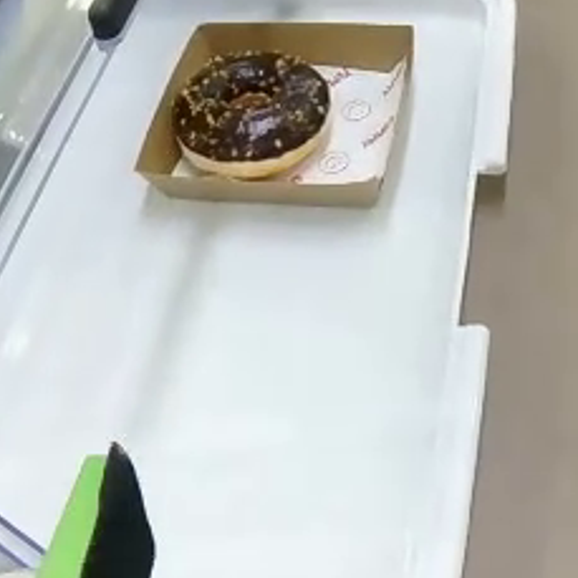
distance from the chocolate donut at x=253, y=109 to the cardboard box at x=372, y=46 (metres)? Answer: The chocolate donut at x=253, y=109 and the cardboard box at x=372, y=46 sit about 0.097 m from each other.
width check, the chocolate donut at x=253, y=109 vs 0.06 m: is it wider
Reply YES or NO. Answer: YES.
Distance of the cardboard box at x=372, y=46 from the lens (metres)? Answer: Along the camera's viewing axis, the cardboard box at x=372, y=46 is 0.562 m out.
